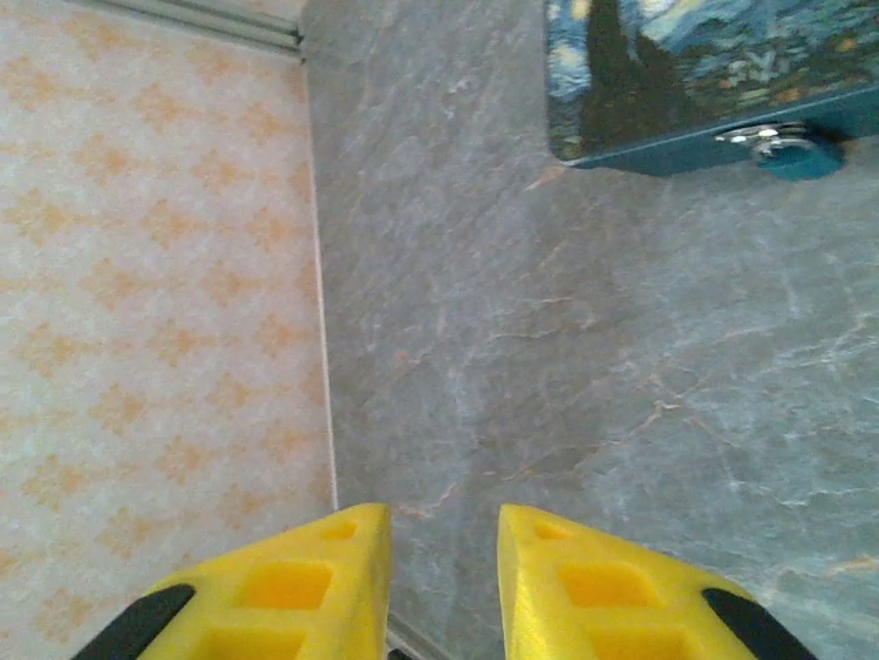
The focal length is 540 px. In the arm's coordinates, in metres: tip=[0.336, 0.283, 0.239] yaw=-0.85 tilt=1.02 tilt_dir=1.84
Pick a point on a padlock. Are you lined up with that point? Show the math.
Padlock: at (790, 151)
Spot straight below the gripper: right of the image
Error right in the image: about -0.027 m
Error up in the image: about 0.097 m
Image right, in the arm's axes = (cos(yaw), sin(yaw)) = (cos(-0.85), sin(-0.85)) = (0.660, -0.751)
Image up, in the arm's axes = (-sin(yaw), cos(yaw)) = (0.751, 0.660)
Move = error right * image right + error up * image up = -0.027 * (0.660, -0.751) + 0.097 * (0.751, 0.660) = (0.055, 0.084) m
Goal = tip + move = (0.336, 0.283) + (0.055, 0.084) = (0.391, 0.367) m
Distance to move = sqrt(0.055^2 + 0.084^2) = 0.100 m
Lined up (within 0.02 m)? 0.100 >= 0.02, so no
